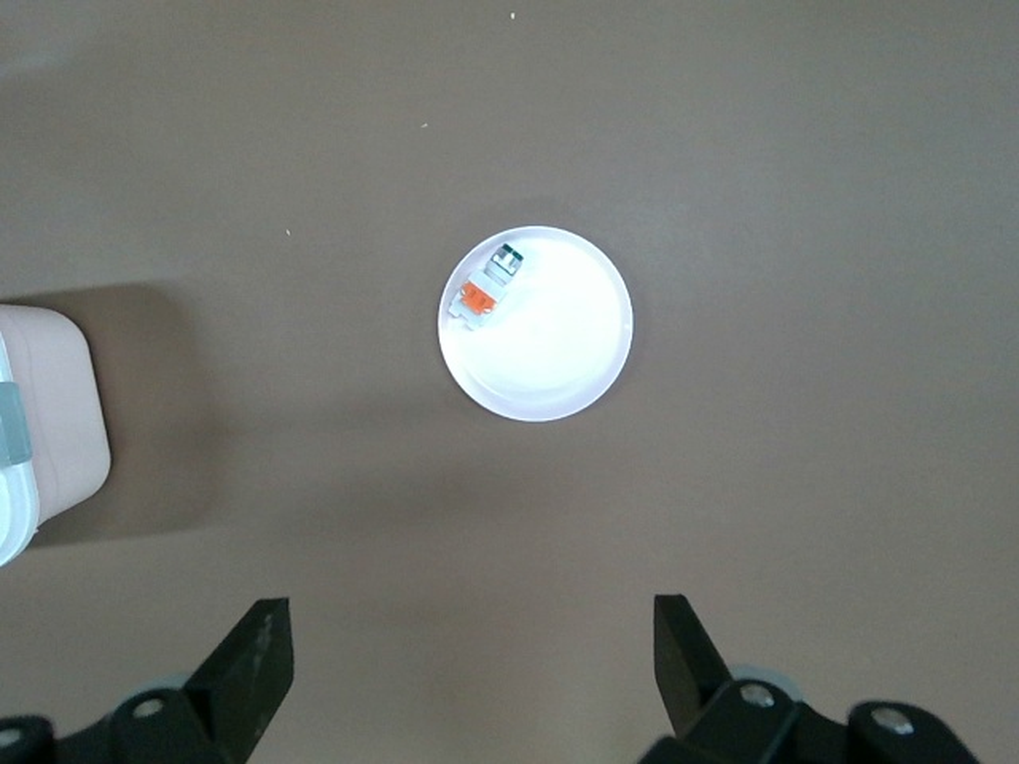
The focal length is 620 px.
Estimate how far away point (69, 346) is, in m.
0.58
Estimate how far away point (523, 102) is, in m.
0.58
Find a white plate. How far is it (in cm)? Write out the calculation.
Pixel: (546, 357)
Opposite edges: (534, 226), (534, 420)
Size in pixels = 420 - 226 = 194 px
Physical size ≈ 18.5 cm
Distance from the camera = focal length * physical size / size in pixels = 620 * 18.5 / 194 = 59.1 cm
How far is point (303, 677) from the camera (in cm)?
65.4
